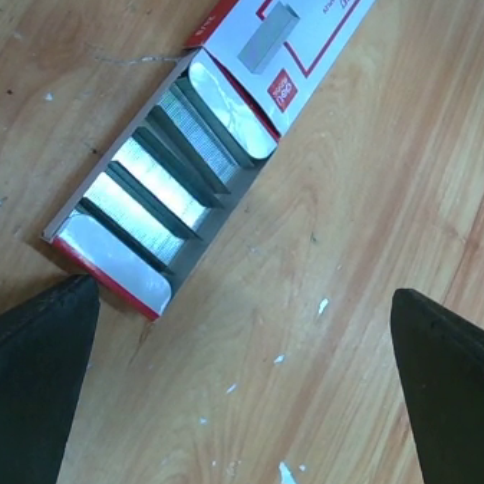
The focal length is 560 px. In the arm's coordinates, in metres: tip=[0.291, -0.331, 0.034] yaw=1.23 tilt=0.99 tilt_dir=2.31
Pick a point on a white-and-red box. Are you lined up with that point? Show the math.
White-and-red box: at (279, 30)
Spot straight below the gripper: (187, 279)
Offset right in the picture ≈ 0.023 m
Offset up in the picture ≈ 0.077 m
Picture right, in the arm's axes = (cos(yaw), sin(yaw)) = (cos(1.23), sin(1.23)) = (0.334, 0.942)
Picture up, in the arm's axes = (-sin(yaw), cos(yaw)) = (-0.942, 0.334)
Move = offset right × picture right + offset up × picture up = 0.023 × (0.334, 0.942) + 0.077 × (-0.942, 0.334) = (-0.065, 0.047) m
New position = tip + move = (0.291, -0.331) + (-0.065, 0.047) = (0.226, -0.284) m
Length of the move = √((-0.065)² + 0.047²) = 0.080 m
Lined up (within 0.02 m)? 0.080 ≥ 0.02, so no
